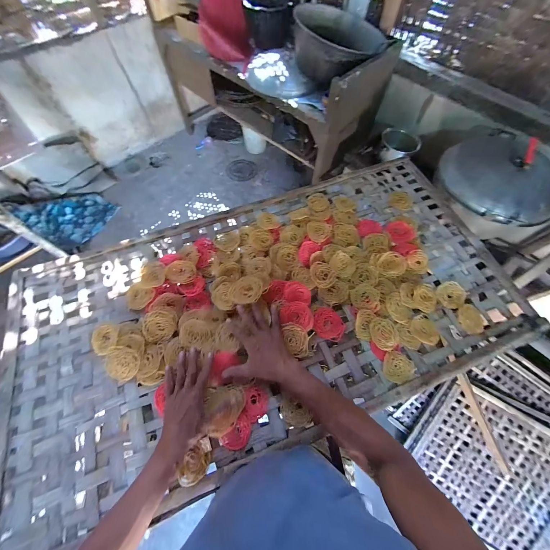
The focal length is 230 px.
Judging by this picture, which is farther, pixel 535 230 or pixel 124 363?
pixel 535 230

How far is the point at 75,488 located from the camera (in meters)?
0.400

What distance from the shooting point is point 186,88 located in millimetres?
1744

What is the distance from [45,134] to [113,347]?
5.830 feet

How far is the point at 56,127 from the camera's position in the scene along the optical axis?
1.472m

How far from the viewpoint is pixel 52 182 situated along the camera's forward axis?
5.157 ft

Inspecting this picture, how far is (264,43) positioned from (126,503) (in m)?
1.895

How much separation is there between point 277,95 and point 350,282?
1.096 meters

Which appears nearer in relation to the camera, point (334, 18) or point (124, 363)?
point (124, 363)

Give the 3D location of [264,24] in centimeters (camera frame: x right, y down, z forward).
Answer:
(-5.5, -133.3, 123.2)

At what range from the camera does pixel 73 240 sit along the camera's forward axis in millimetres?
1533

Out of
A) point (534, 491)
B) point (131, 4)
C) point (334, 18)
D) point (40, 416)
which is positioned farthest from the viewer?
point (131, 4)

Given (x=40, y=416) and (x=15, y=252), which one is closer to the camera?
(x=40, y=416)

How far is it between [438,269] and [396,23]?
1323mm

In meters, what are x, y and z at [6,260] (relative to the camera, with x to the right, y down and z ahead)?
(-1.621, -0.086, 1.399)

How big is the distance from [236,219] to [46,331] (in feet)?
1.691

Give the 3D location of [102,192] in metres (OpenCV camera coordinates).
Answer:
(-1.295, -0.622, 1.738)

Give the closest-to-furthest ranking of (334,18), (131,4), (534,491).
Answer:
(534,491), (334,18), (131,4)

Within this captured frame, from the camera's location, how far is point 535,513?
83.9cm

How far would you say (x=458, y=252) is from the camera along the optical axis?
61.4 cm

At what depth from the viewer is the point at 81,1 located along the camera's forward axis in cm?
123.5

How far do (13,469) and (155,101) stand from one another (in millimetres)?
2141

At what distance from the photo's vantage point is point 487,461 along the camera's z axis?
0.895 m
